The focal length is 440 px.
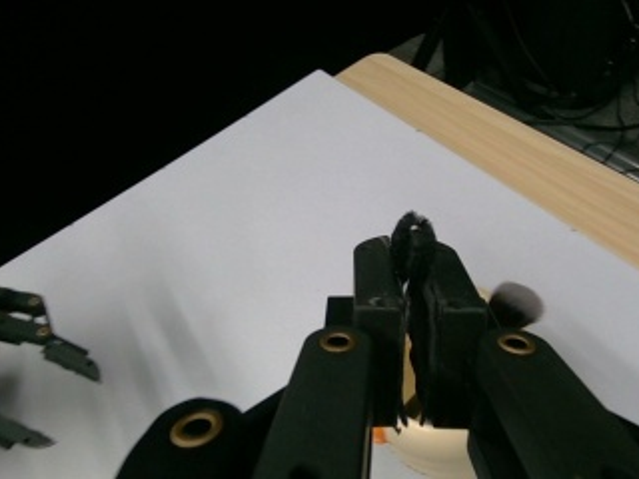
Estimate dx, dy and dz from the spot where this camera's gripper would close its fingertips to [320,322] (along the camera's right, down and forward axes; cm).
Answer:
(-1.7, 6.5, 26.3)

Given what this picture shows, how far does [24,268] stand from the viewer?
0.52 metres

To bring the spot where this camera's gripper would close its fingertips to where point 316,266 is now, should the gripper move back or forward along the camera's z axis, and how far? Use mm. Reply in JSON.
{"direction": "forward", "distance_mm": 299}

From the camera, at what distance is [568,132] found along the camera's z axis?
52.32 inches

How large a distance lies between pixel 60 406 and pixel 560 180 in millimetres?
512

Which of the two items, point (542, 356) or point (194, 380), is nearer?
point (542, 356)

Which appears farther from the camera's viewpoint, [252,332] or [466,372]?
[252,332]

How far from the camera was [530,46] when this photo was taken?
50.89 inches

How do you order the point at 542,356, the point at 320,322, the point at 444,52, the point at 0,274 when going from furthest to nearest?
1. the point at 444,52
2. the point at 0,274
3. the point at 320,322
4. the point at 542,356

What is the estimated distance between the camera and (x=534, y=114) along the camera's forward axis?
1412 millimetres

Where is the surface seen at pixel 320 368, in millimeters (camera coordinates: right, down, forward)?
(0, 19, 65)

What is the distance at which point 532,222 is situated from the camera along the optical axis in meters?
0.37

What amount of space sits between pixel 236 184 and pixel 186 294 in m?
0.14

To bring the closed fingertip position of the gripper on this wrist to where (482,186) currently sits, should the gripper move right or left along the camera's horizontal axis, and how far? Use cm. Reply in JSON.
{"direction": "right", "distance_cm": 14.0}

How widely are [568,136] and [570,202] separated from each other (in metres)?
1.11

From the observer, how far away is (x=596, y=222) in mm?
378

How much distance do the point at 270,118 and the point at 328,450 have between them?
54.9 cm

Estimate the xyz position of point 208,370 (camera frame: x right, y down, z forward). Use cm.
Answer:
(-9.4, 11.2, 37.9)

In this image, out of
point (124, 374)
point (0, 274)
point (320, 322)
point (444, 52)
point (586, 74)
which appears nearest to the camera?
point (320, 322)

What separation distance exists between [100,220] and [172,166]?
0.10m

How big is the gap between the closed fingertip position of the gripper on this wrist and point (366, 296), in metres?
0.03

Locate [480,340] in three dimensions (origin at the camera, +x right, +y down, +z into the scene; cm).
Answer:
(2.7, 1.7, 7.0)

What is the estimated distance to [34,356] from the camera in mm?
444

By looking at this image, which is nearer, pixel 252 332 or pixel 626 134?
pixel 252 332

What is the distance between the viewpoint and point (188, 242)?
0.47 m

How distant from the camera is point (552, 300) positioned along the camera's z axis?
32.8 cm

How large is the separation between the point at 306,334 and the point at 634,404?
9.60 inches
